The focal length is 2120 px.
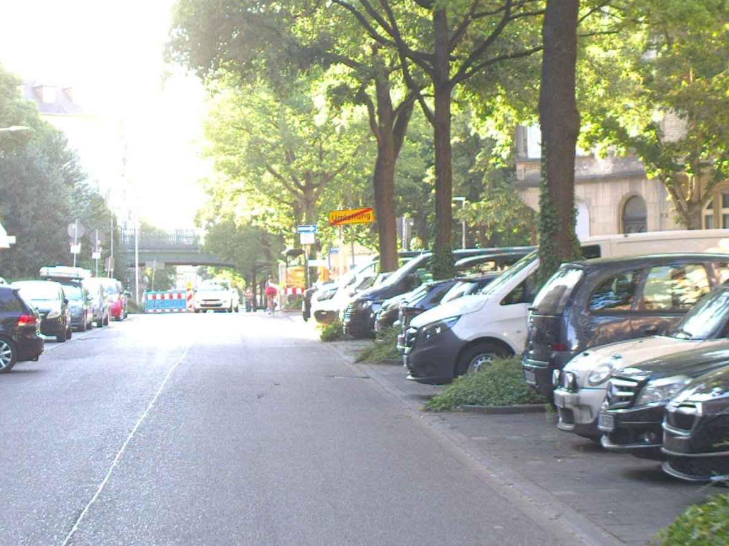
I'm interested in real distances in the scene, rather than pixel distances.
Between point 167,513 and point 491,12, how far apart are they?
77.5ft

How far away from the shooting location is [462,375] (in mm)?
24915

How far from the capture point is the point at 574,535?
12.3 m

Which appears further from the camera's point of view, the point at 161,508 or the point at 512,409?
the point at 512,409

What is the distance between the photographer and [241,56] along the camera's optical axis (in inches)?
2049

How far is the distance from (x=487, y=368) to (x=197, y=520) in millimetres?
11506

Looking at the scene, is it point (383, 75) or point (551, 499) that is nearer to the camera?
point (551, 499)

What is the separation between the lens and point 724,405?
497 inches

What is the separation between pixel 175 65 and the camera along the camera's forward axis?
157 ft

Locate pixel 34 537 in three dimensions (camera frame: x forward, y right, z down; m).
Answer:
(12.39, -1.94, 1.55)

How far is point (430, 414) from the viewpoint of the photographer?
74.9 ft

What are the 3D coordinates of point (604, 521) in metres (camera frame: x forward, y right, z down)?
(12.99, 1.46, 1.51)

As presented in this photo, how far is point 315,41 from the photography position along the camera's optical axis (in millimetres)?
44140

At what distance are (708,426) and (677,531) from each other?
0.83m

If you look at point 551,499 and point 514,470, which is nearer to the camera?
point 551,499

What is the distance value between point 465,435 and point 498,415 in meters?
1.86

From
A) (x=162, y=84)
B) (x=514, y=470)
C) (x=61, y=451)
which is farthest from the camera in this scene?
(x=162, y=84)

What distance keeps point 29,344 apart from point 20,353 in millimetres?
196

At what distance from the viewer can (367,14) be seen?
127 ft

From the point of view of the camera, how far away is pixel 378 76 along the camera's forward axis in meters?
44.0

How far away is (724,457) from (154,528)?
134 inches

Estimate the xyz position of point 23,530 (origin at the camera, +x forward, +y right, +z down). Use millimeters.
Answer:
(12615, -2046, 1533)

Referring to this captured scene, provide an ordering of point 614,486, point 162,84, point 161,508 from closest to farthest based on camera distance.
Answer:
1. point 161,508
2. point 614,486
3. point 162,84
